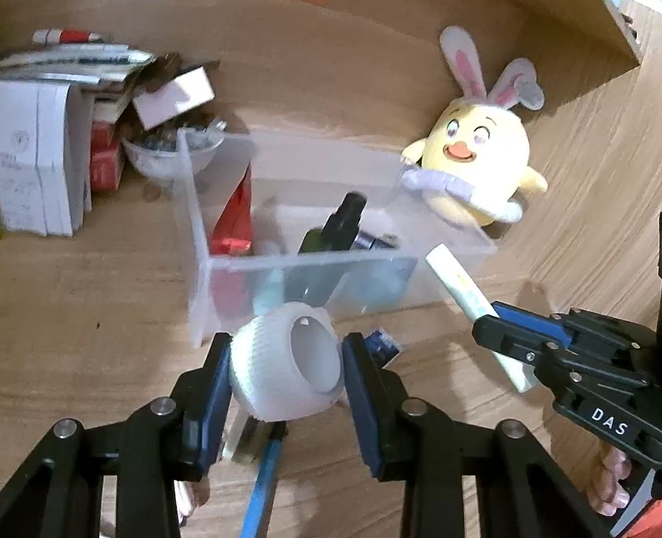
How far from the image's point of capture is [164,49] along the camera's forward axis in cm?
27.1

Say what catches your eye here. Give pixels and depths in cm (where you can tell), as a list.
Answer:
- clear plastic bin (202, 254)
- white tape roll (284, 370): 9.5 cm
- tube (455, 281): 19.1 cm
- dark spray bottle (335, 227): 21.3 cm
- blue pencil (254, 501): 13.8 cm

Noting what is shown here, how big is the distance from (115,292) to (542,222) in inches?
20.33

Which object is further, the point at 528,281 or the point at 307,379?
the point at 528,281

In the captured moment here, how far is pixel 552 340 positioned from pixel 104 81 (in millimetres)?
327

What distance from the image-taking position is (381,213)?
0.413 m

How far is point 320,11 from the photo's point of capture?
30.4cm

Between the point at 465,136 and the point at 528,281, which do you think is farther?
the point at 528,281

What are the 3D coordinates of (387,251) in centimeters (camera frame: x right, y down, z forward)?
(3.7, -1.1, 22.0)

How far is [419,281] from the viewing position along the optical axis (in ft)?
0.887

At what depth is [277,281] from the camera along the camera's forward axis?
19.0cm

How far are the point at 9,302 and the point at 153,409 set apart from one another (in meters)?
0.203

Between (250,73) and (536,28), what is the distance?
445 mm

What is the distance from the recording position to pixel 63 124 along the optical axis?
0.509ft

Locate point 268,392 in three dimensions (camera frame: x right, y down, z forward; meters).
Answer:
(-0.018, 0.037, 0.094)

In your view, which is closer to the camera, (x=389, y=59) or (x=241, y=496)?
(x=241, y=496)

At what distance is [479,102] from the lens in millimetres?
384

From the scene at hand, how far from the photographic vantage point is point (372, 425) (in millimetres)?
77
